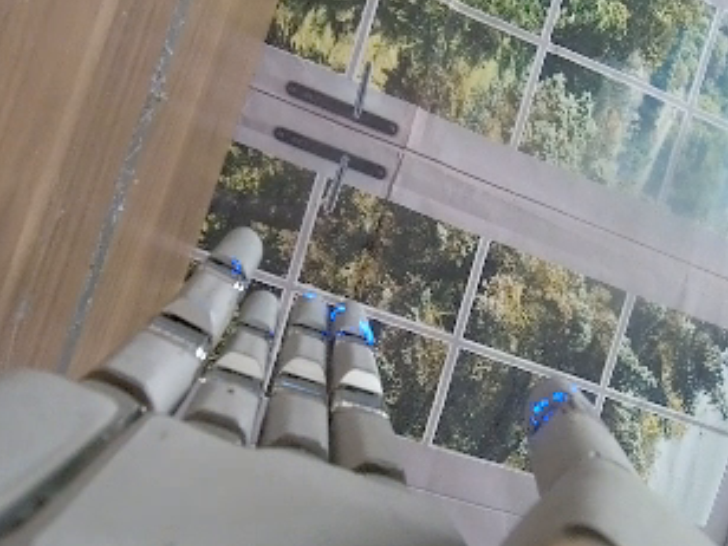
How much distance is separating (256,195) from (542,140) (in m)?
0.33

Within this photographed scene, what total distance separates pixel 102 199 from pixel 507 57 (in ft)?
1.62

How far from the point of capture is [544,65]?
0.63m

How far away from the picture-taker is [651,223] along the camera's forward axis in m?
0.64

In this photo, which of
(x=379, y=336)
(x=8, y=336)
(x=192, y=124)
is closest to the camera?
(x=8, y=336)

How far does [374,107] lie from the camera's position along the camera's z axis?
601mm

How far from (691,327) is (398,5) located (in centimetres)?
50.3

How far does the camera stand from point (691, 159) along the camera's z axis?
652 millimetres

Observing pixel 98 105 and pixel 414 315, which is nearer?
pixel 98 105

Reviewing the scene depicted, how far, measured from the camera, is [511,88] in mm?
624

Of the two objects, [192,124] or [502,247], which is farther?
[502,247]

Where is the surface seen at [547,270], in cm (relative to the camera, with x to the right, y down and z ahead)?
(22.0, -0.1, 62.7)

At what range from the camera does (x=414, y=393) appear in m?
0.60

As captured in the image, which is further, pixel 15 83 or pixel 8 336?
pixel 8 336

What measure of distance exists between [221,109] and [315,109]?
13.3 centimetres

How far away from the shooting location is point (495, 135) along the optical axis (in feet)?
2.04

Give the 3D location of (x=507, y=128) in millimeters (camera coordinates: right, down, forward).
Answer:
(166, -151, 622)

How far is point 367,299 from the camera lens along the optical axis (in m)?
0.59

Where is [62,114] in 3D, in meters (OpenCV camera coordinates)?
(-0.118, -0.056, 0.217)

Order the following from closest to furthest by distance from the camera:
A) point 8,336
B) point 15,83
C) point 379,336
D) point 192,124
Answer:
point 15,83
point 8,336
point 192,124
point 379,336

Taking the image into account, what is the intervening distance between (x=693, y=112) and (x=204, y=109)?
1.889ft

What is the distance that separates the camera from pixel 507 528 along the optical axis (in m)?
0.61

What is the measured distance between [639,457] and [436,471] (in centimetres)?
26.7
